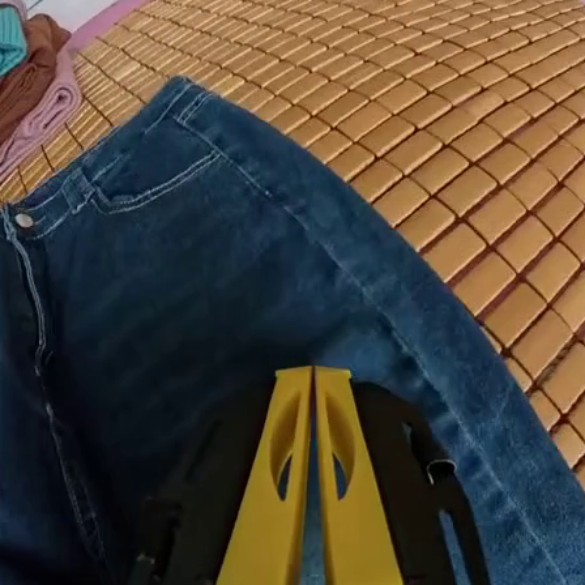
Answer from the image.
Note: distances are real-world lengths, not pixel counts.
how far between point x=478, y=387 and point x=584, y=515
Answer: Around 0.081 metres, point to point.
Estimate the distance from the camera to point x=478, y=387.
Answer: Depth: 0.145 metres.
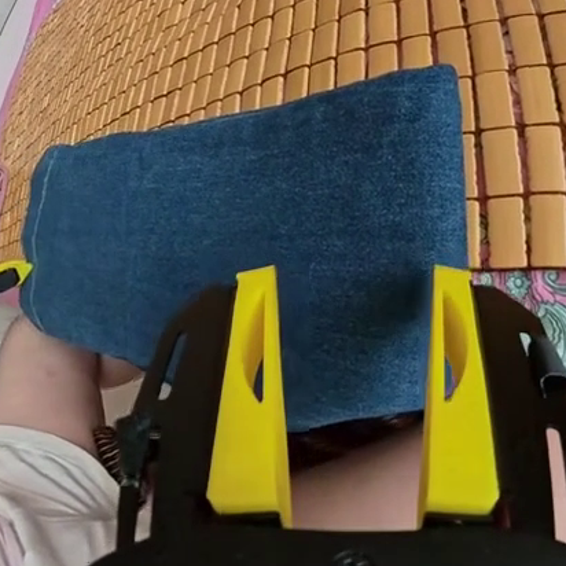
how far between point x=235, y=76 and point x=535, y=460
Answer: Around 0.346 metres, point to point.
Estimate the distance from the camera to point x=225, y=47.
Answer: Depth: 0.329 metres.
